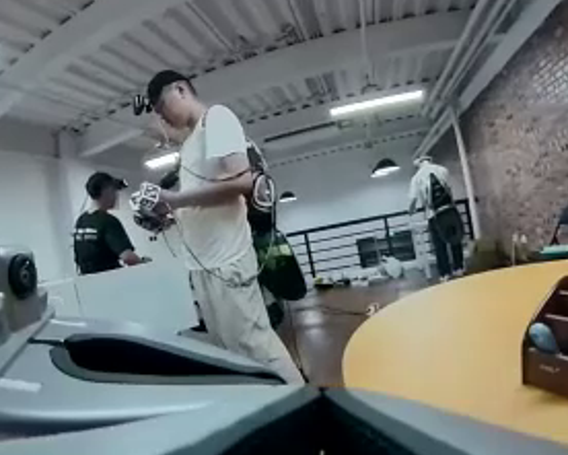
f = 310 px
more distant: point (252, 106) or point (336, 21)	Point (252, 106).
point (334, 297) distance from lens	414 cm.
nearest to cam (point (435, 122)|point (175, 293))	Point (175, 293).
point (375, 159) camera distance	472 cm.
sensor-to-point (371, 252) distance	461 cm.
